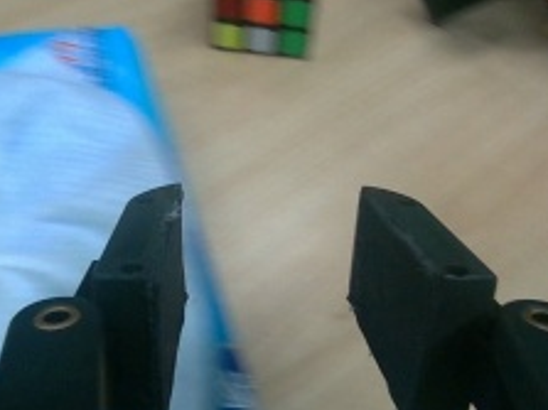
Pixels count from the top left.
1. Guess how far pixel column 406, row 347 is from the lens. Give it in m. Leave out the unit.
0.083
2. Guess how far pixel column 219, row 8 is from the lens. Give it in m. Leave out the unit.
0.292
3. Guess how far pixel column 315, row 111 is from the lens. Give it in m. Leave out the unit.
0.282
